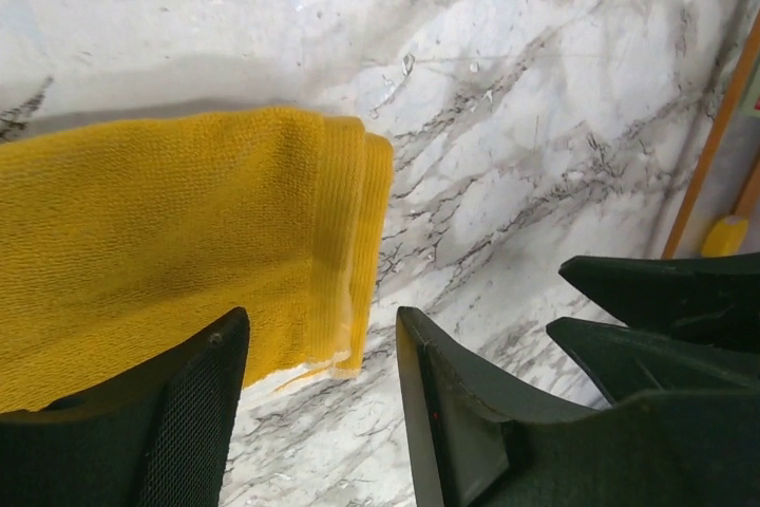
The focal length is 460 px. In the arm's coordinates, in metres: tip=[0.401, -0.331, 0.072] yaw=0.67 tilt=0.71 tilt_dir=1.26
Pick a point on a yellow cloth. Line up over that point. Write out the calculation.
Yellow cloth: pixel (89, 237)
Where the gripper would land: (267, 269)
Gap right in the picture ≈ -0.056 m
Gap up in the picture ≈ 0.031 m
Picture right, in the arm's axes = (cos(yaw), sin(yaw)) = (cos(0.67), sin(0.67)) = (0.784, 0.621)
Picture up, in the arm's axes = (-sin(yaw), cos(yaw)) = (-0.621, 0.784)
Move = gap right × picture right + gap up × picture up = -0.056 × (0.784, 0.621) + 0.031 × (-0.621, 0.784) = (-0.063, -0.010) m
Goal = tip + move = (0.401, -0.331) + (-0.063, -0.010) = (0.338, -0.341) m
Length of the move = √((-0.063)² + (-0.010)²) = 0.064 m
Lined up to begin with (within 0.02 m)? 0.064 ≥ 0.02, so no
